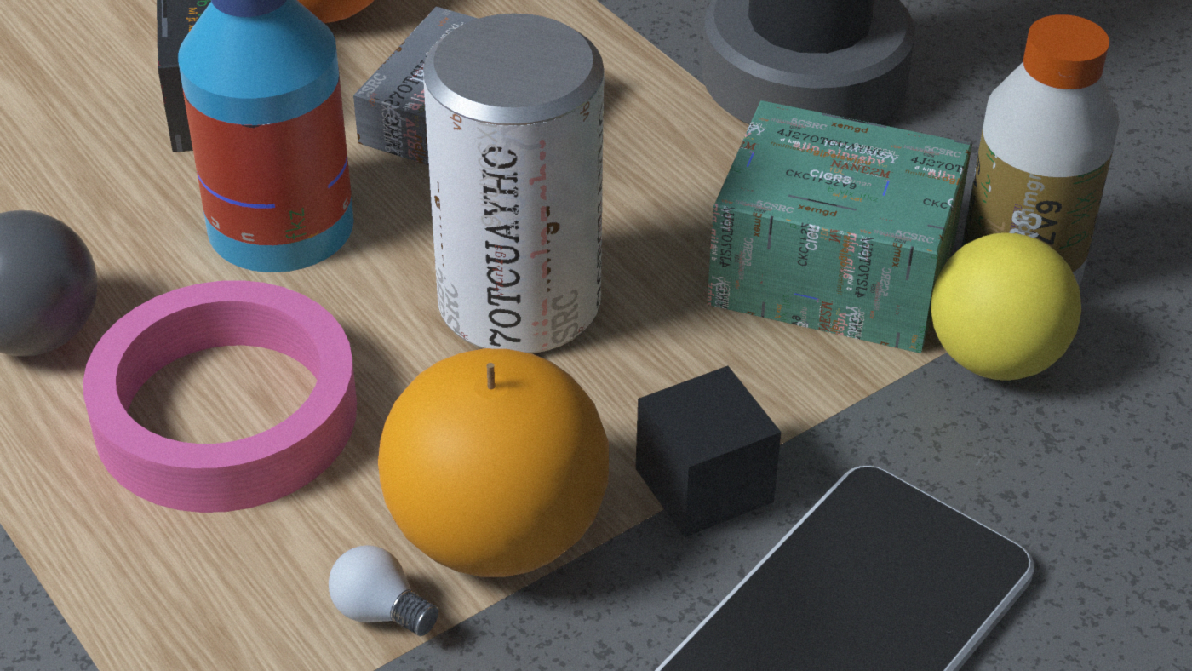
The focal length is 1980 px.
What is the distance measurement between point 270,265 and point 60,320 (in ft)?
0.312

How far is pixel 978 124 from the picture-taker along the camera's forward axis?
895 millimetres

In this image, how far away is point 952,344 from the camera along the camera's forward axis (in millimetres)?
756

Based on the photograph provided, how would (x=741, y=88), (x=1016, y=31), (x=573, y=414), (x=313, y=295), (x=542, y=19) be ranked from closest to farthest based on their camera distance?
(x=573, y=414)
(x=542, y=19)
(x=313, y=295)
(x=741, y=88)
(x=1016, y=31)

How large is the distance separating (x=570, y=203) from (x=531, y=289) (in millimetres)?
40

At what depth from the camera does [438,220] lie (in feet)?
2.480

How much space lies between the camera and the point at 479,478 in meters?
0.653

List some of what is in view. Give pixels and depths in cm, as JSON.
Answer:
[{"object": "bottle", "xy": [1047, 142], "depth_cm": 75.1}, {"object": "can", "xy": [516, 180], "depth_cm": 71.8}]

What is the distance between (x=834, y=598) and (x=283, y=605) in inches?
7.56

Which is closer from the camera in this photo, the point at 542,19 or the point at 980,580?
the point at 980,580

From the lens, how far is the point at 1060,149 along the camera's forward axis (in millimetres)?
751

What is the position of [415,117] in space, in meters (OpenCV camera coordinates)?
(-0.078, -0.094, 0.853)

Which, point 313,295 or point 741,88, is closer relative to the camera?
point 313,295

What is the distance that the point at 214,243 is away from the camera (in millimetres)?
824

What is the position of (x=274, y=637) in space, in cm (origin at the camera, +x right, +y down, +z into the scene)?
(-11.1, 10.4, 68.3)

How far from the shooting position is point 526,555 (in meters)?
0.669

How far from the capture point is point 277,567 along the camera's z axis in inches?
27.78

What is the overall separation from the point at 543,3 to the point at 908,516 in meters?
0.361
